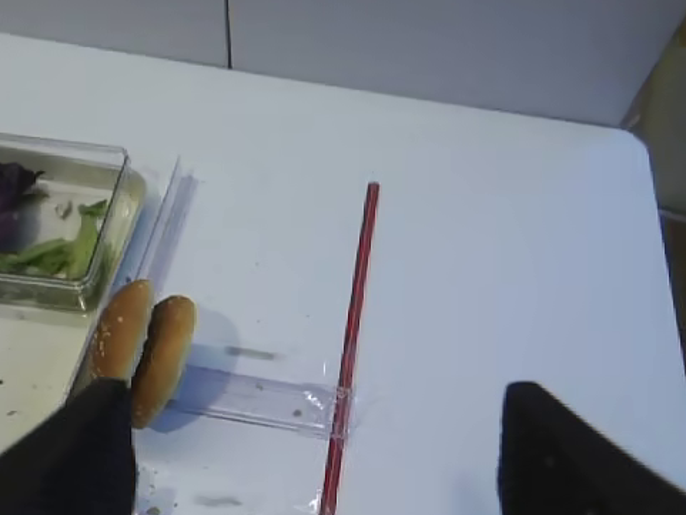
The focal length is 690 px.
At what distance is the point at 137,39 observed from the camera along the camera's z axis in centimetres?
70.0

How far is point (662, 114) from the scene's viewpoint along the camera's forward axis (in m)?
1.218

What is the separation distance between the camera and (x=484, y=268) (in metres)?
0.609

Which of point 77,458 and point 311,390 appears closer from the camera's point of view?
point 77,458

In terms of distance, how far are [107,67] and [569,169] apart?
1.549 ft

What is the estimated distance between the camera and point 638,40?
631 millimetres

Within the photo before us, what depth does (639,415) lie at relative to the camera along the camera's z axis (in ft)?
1.797

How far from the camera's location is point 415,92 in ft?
2.338

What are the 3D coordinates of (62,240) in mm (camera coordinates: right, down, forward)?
(-230, -14, 565)

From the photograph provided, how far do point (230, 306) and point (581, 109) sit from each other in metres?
0.406

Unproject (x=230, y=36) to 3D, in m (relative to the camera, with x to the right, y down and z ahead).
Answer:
(-0.112, -0.219, 0.682)

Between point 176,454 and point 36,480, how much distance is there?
43.3 centimetres

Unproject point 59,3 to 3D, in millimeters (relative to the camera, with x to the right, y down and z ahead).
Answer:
(-279, -250, 674)

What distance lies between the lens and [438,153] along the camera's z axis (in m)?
0.678

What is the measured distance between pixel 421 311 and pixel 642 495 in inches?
19.54

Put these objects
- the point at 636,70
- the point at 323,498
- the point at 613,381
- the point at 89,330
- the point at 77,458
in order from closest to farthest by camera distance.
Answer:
the point at 77,458
the point at 323,498
the point at 89,330
the point at 613,381
the point at 636,70

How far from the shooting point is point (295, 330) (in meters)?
0.558

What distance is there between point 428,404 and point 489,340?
0.079 m

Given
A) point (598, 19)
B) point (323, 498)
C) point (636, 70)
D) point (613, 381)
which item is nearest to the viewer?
point (323, 498)

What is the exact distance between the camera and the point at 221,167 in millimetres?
643

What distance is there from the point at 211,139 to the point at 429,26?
23.0 cm

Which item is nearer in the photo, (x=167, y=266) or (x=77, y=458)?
(x=77, y=458)
